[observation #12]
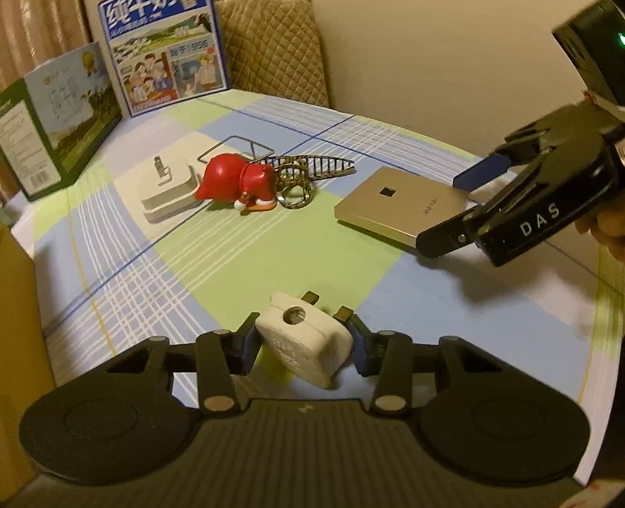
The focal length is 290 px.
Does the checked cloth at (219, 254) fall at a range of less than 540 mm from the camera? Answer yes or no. Yes.
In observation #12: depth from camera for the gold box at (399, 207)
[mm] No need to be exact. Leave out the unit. 213
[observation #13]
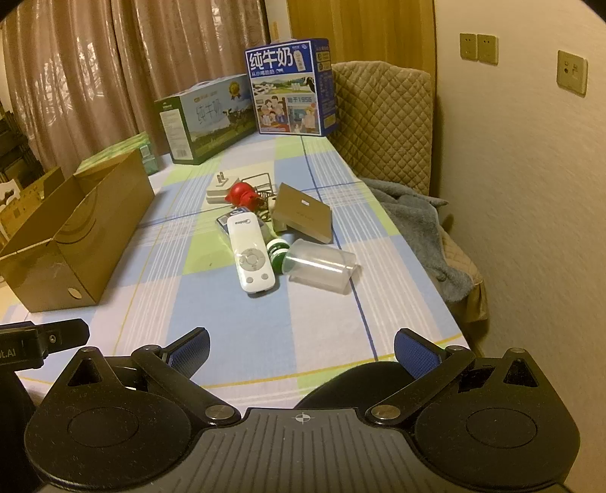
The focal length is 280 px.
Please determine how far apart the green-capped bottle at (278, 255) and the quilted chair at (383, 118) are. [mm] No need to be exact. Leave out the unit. 711
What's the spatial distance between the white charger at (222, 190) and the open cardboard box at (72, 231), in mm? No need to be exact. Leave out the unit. 281
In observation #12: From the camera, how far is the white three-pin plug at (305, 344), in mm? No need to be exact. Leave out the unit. 111
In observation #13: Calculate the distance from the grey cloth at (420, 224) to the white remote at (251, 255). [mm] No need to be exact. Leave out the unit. 611
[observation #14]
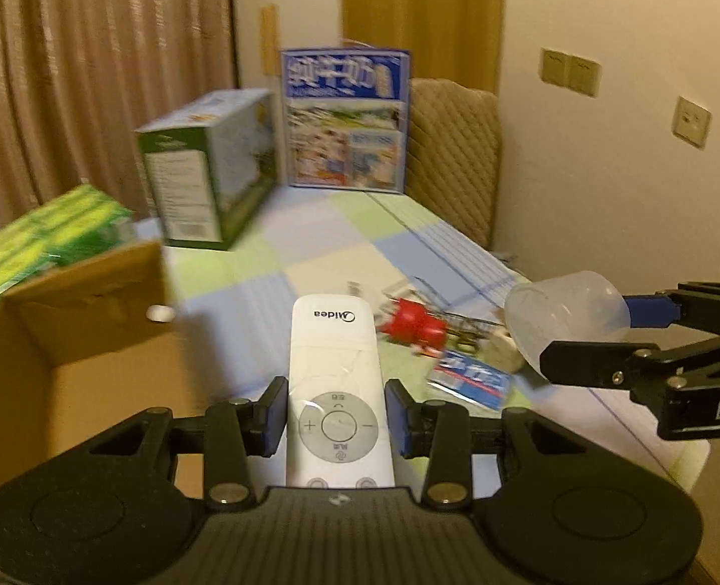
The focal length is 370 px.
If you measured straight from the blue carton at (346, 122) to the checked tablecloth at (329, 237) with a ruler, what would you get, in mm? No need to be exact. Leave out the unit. 226
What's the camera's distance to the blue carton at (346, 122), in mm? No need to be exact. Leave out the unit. 628
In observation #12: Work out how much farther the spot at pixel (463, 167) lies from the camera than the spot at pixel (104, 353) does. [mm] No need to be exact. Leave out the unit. 113
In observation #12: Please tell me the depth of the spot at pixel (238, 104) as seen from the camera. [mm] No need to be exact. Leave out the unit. 439
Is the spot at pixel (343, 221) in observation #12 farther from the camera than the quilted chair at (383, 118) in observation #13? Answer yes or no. No.
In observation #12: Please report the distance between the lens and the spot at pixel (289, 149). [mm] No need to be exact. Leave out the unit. 319
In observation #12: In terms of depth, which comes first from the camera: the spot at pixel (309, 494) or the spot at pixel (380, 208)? spot at pixel (309, 494)
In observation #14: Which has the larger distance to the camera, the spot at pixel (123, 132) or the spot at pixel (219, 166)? spot at pixel (123, 132)
